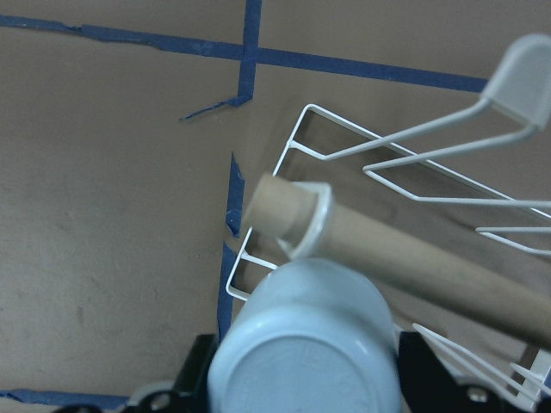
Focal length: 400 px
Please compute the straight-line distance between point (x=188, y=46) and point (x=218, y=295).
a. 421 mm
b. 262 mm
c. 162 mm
c.
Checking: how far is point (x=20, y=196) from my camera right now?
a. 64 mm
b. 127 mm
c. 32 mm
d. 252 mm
d.
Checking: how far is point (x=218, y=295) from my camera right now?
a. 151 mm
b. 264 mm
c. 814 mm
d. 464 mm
b.
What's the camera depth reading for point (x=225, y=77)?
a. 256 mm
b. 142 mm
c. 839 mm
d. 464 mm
a.
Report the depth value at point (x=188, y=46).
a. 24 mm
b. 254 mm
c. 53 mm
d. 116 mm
b.
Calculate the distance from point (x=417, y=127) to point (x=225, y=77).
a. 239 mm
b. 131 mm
b.
